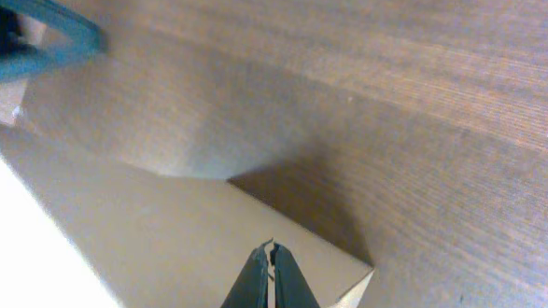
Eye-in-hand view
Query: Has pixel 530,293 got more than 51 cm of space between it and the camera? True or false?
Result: false
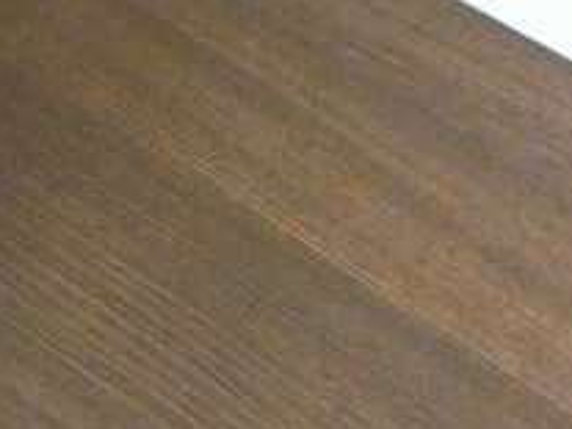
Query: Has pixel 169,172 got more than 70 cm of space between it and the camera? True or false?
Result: false
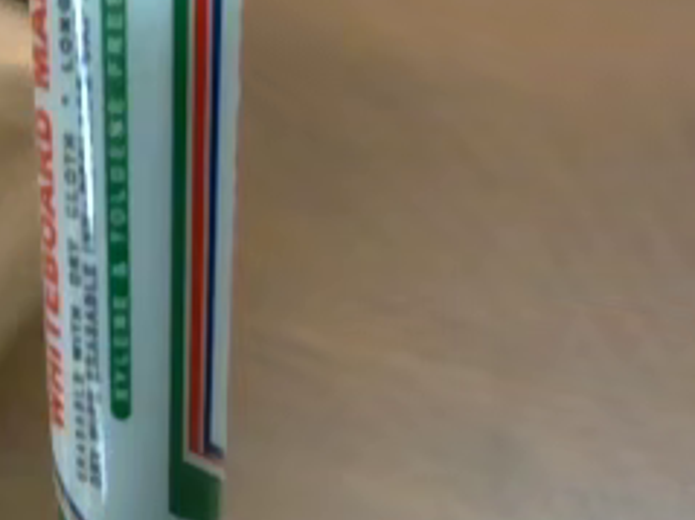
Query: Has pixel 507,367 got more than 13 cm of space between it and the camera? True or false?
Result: true
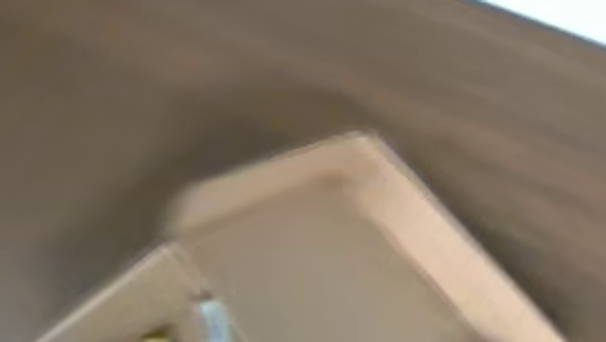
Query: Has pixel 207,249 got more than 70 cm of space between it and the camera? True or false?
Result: false
